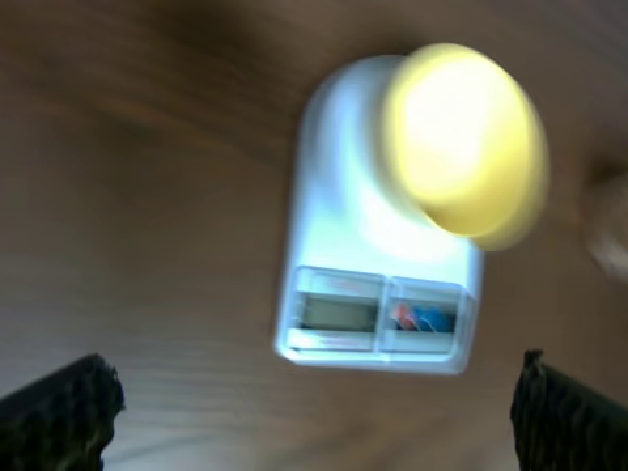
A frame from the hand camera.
### Quick one: depth of pixel (x=122, y=84)? Give it in cm. No need to be exact. Digits only.
26

### Measure pixel (x=35, y=278) to pixel (x=342, y=399), straight line. Give it in cm. No need to be exact. Digits only.
21

### Find the depth of pixel (x=440, y=56). Give it in cm. No need to be exact. Digits only.
25

### Estimate the camera's range to pixel (x=312, y=445). Give it in cm. No need to be exact. Digits only.
29

